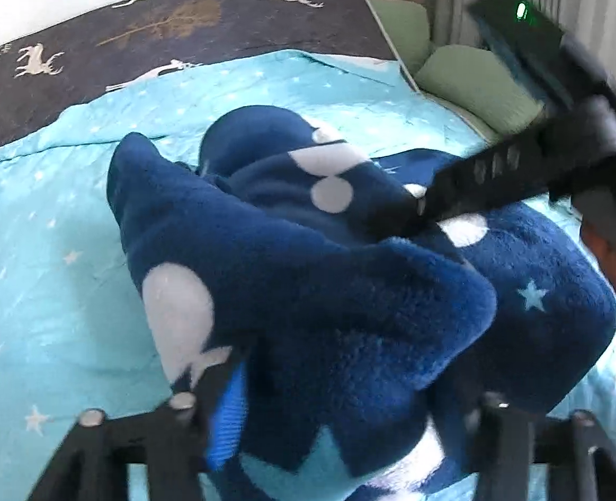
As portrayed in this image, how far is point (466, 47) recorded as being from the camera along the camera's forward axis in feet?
3.20

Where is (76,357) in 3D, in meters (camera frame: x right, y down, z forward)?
(-0.176, 0.077, 0.191)

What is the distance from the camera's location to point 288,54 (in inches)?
34.62

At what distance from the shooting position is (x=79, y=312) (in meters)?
0.23

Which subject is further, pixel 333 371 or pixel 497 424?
pixel 333 371

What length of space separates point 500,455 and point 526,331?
0.411 ft

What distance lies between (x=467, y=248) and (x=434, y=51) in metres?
1.44

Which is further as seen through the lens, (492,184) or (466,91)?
(466,91)

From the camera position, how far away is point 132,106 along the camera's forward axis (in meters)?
0.71

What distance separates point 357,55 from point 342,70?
122 millimetres

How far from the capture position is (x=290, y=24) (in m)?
0.93

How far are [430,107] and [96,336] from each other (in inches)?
34.72

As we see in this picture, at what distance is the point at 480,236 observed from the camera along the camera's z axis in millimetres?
197

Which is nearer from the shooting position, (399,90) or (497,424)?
(497,424)

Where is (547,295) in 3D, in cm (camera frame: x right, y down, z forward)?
(14.2, 2.6, 15.5)

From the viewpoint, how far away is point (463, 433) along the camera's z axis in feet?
0.22

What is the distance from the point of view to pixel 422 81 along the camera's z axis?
1092mm

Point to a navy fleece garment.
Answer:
(329, 261)

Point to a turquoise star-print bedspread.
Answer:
[33, 251]

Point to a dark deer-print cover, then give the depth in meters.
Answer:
(138,32), 0.828 meters
